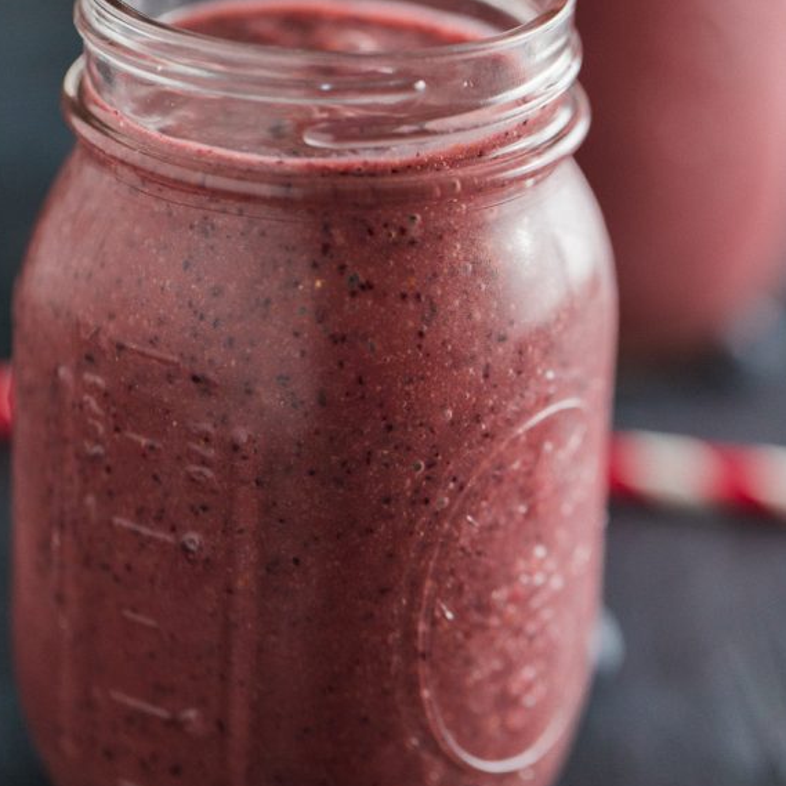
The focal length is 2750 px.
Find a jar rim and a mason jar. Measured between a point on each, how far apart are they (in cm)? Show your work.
Jar rim: at (310, 80), depth ~ 34.5 cm
Mason jar: at (311, 405), depth ~ 35.2 cm
Offset across the image ~ 4.1 cm
Depth offset = 35.2 - 34.5 = 0.7 cm
Distance = sqrt(offset across the image**2 + depth offset**2) = sqrt(4.1**2 + 0.7**2) = 4.2 cm
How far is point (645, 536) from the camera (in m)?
0.50
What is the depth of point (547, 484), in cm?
37.6
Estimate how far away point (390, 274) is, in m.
0.35
